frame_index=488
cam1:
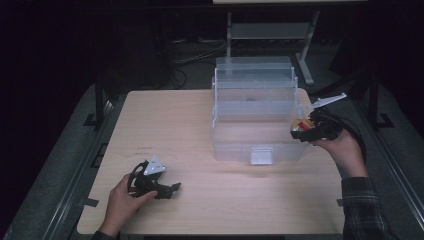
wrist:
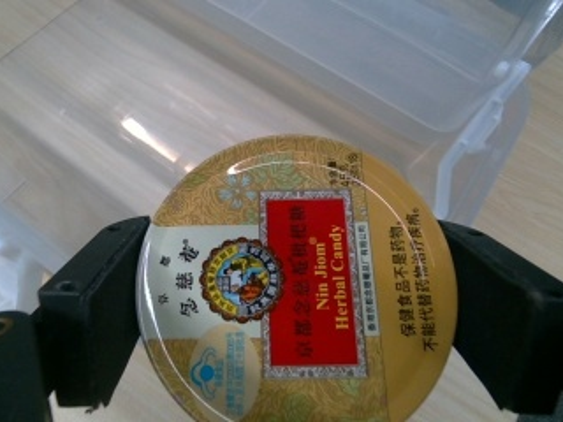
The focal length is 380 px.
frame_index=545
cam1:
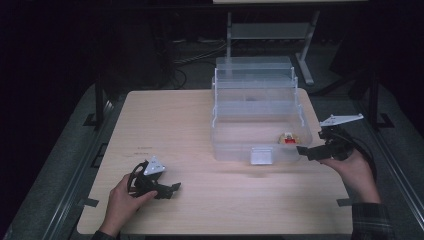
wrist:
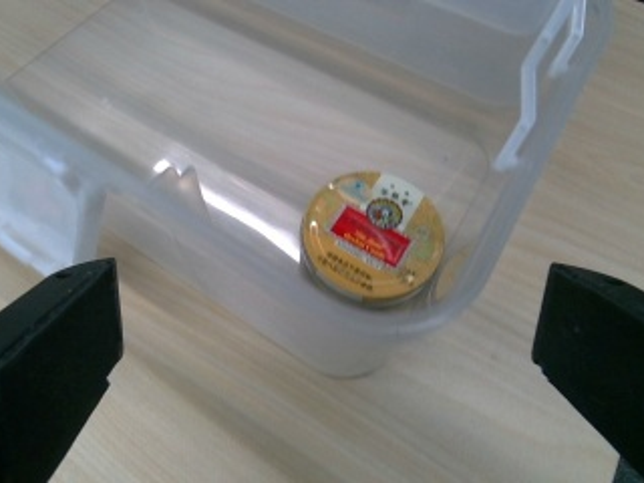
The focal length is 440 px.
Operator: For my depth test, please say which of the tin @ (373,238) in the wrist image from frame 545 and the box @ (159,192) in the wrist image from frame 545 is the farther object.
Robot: The box sits farther back.
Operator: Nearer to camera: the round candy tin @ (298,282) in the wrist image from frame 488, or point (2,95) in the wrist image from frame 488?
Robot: The round candy tin @ (298,282) in the wrist image from frame 488 is nearer the lens.
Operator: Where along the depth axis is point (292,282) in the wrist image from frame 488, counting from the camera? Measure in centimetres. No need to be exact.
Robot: Somewhere near 8 cm.
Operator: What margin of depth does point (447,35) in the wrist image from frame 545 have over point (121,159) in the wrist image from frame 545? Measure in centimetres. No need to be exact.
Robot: My estimate is 6 cm.
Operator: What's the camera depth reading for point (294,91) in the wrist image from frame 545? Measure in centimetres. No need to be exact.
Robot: Roughly 29 cm.
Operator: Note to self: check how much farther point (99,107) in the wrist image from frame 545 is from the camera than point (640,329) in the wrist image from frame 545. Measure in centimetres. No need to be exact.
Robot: By about 20 cm.
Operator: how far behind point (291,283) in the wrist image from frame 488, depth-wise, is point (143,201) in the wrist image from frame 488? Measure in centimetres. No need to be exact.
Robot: 16 cm more distance.
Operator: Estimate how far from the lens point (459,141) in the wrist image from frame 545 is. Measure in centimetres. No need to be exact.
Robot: Its depth is about 28 cm.
